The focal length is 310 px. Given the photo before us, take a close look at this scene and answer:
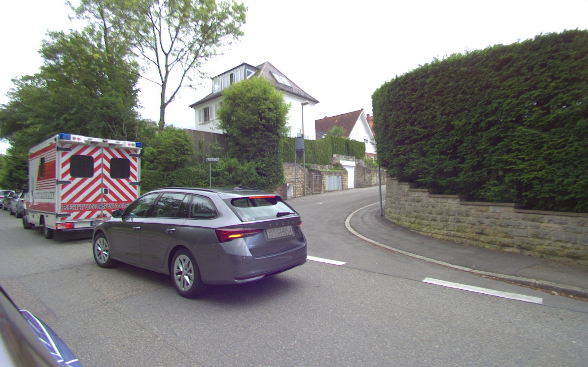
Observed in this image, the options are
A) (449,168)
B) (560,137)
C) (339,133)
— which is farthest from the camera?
(339,133)

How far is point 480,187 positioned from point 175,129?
15771mm

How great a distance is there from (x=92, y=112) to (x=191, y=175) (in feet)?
29.8

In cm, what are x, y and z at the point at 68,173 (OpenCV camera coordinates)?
(-594, -24, 823)

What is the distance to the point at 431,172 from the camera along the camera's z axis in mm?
9031

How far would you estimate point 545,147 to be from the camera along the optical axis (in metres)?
5.65

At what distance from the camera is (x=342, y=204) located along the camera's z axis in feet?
51.8

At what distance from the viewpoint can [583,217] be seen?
16.9ft

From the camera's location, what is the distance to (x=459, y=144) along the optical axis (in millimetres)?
7098

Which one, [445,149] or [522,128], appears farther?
[445,149]

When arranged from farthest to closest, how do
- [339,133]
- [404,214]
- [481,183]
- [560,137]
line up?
1. [339,133]
2. [404,214]
3. [481,183]
4. [560,137]

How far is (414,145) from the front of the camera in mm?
8367

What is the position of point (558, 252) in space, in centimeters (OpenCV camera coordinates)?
(480, 122, 544)

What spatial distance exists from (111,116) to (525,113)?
1938 cm

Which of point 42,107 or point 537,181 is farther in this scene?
point 42,107

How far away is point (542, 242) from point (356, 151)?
89.6ft

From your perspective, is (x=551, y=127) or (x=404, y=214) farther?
(x=404, y=214)

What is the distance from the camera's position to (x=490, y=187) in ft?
22.6

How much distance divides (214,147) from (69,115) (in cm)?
1110

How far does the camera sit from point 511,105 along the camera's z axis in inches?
231

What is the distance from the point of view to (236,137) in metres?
21.2

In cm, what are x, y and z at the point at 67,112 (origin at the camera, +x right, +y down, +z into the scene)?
(-1566, -483, 2159)

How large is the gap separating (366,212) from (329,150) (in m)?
15.3
